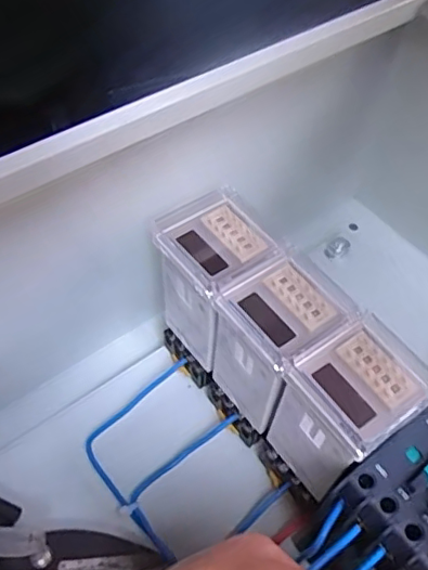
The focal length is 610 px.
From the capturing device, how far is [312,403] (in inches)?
10.71

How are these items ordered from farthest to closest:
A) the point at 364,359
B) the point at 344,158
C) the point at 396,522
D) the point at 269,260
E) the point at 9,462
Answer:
the point at 344,158 → the point at 9,462 → the point at 269,260 → the point at 364,359 → the point at 396,522

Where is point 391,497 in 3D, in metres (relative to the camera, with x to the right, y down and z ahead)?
(0.076, 0.092, 0.258)

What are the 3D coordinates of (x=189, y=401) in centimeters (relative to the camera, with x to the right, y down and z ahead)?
(-1.5, 7.3, 38.2)

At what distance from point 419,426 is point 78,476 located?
0.645 feet

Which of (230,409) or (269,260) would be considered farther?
(230,409)

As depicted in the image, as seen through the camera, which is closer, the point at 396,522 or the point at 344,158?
the point at 396,522

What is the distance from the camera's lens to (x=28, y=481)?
34.7 centimetres

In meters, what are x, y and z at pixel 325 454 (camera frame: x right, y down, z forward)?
(0.053, 0.081, 0.287)

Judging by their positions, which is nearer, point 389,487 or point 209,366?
point 389,487

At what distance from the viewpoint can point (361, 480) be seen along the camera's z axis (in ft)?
0.86

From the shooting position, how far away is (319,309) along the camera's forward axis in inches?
11.57

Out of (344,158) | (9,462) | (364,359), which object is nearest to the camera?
(364,359)

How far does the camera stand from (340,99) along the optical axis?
445mm

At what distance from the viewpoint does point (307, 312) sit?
11.54 inches

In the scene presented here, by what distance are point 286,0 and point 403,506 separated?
0.32m

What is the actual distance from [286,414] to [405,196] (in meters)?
0.24

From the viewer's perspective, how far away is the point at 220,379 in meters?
0.35

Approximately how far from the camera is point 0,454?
0.36 m

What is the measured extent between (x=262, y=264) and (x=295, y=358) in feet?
0.18

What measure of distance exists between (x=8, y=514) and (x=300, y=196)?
320mm

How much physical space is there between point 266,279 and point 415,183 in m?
0.21

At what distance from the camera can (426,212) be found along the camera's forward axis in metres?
0.46
